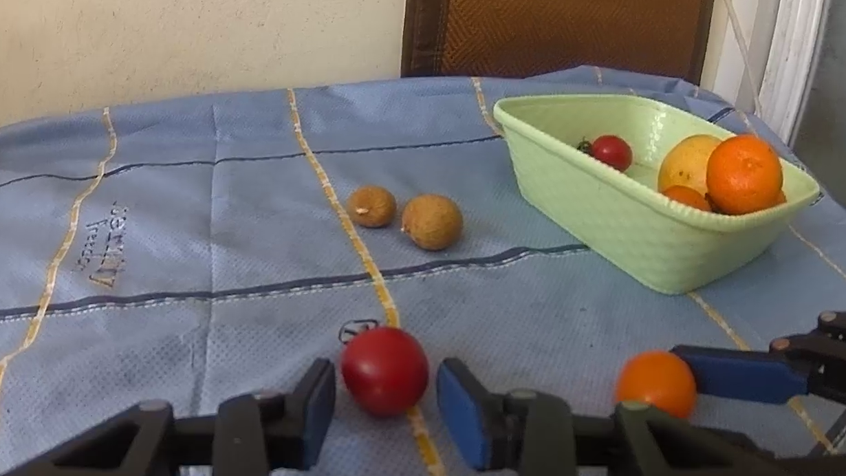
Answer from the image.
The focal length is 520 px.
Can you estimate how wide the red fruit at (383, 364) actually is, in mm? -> It measures about 26 mm.
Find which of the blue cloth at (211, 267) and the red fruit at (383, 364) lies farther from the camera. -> The blue cloth, it's more distant.
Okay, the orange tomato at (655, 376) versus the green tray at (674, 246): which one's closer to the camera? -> The closer one is the orange tomato.
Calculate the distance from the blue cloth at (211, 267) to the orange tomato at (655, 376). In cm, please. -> They're about 19.2 cm apart.
